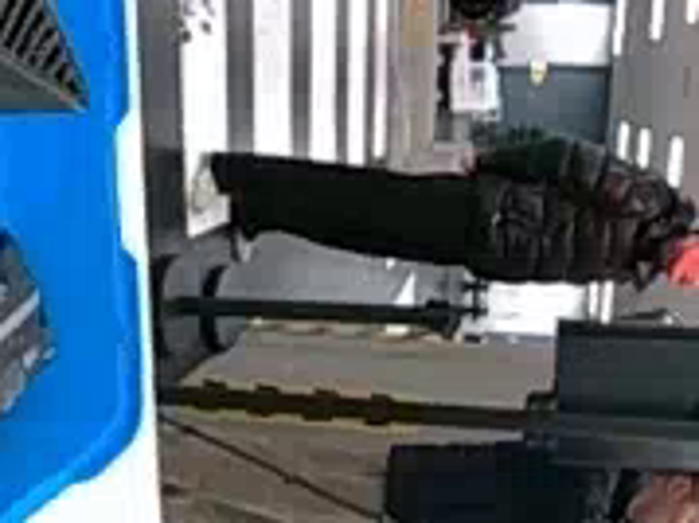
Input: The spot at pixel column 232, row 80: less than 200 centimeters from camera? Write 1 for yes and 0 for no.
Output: 0
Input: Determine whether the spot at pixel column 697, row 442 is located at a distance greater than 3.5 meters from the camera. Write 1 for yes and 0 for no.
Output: 0
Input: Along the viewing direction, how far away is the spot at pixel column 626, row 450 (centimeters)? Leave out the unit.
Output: 185.3
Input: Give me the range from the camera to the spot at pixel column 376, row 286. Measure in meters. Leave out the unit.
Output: 5.776
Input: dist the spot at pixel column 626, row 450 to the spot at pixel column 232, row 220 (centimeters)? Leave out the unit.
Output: 186.9
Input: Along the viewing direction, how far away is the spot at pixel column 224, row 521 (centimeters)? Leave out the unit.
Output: 238.3
